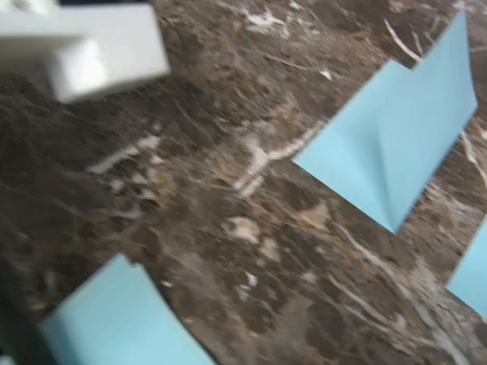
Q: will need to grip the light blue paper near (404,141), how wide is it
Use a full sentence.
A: The physical width of the light blue paper near (404,141) comes out to 6.1 centimetres.
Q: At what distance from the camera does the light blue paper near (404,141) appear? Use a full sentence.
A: The estimated depth of the light blue paper near (404,141) from the camera is 16.3 centimetres.
